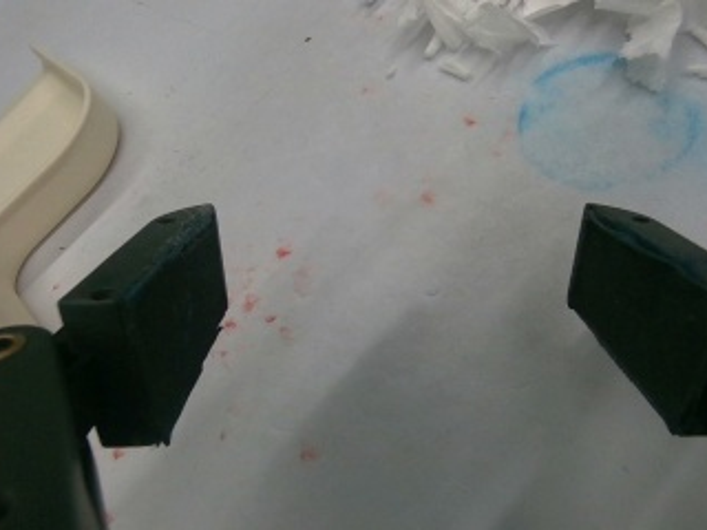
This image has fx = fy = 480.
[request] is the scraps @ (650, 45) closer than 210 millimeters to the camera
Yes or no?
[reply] Yes
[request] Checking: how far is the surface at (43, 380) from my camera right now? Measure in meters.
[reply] 0.063 meters
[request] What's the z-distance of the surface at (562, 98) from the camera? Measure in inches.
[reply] 5.3 inches
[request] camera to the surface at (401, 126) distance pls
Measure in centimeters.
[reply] 15.1 centimeters
